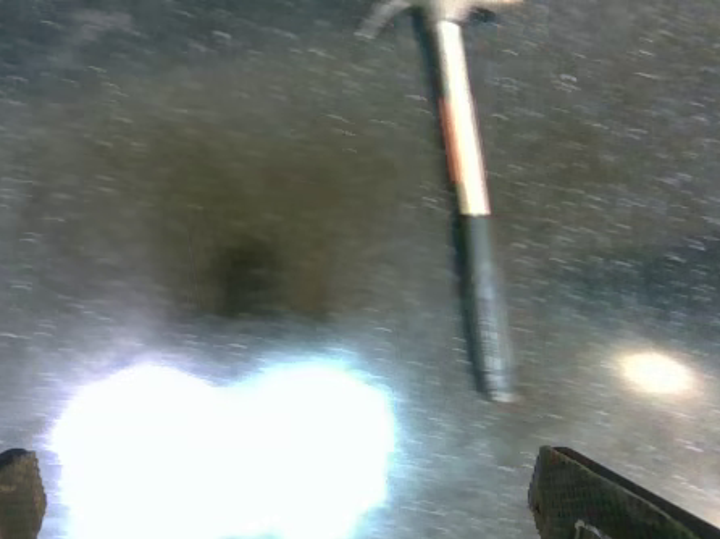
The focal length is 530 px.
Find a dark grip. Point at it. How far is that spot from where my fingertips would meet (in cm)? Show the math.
Where the fingertips would meet: at (289, 458), depth ≈ 9.9 cm
Dark grip: at (481, 279), depth ≈ 22.4 cm
Forward = object depth - fingertip depth = 22.4 - 9.9 = 12.5 cm
Right of the fingertips ≈ 8.2 cm
Down from the fingertips ≈ -3.7 cm
Distance = √(forward² + right² + down²) = √(12.5² + 8.2² + (-3.7)²) = 15.4 cm
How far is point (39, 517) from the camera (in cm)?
9.7
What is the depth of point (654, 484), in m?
0.231
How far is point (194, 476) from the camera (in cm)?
22.0
